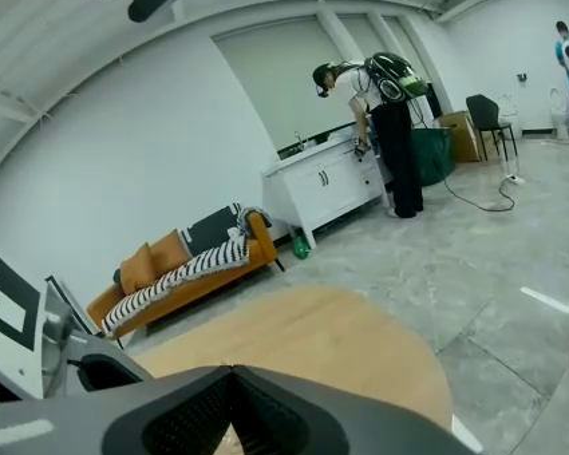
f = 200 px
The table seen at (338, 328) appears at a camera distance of 0.307 meters.
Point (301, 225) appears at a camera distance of 1.769 meters.
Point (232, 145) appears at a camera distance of 1.925 meters.
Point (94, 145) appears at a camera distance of 1.458 meters.
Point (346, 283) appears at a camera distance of 1.135 meters.
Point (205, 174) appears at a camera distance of 1.869 meters.
